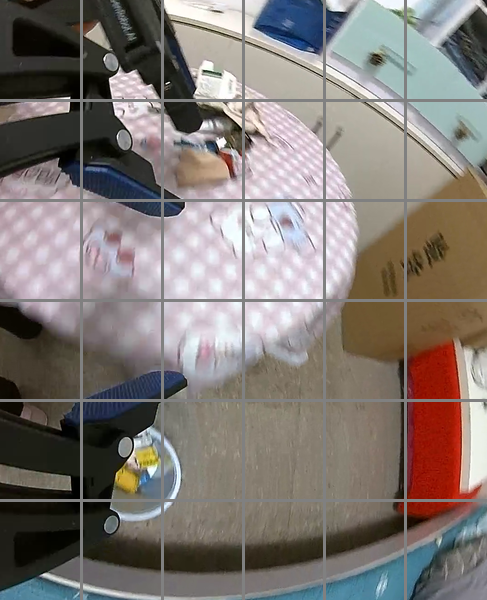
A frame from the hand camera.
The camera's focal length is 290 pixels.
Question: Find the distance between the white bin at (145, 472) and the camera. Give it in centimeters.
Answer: roughly 66.7 centimeters

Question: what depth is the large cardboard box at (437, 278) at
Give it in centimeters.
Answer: roughly 81.0 centimeters

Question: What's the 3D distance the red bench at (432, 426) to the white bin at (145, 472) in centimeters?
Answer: roughly 112.6 centimeters

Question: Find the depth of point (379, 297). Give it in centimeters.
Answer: roughly 107.0 centimeters

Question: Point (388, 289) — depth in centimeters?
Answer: roughly 103.4 centimeters

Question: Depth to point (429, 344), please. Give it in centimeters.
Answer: roughly 102.0 centimeters

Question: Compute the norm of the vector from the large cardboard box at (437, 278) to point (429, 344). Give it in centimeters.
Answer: roughly 35.8 centimeters

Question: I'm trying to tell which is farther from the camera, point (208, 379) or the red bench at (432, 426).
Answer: the red bench at (432, 426)

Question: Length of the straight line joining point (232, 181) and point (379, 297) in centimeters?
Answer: roughly 93.2 centimeters

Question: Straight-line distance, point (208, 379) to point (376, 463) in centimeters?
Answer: roughly 118.8 centimeters

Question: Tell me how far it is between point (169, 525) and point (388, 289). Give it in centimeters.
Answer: roughly 117.2 centimeters

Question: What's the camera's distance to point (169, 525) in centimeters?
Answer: roughly 68.1 centimeters

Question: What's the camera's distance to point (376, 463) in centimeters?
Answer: roughly 103.6 centimeters

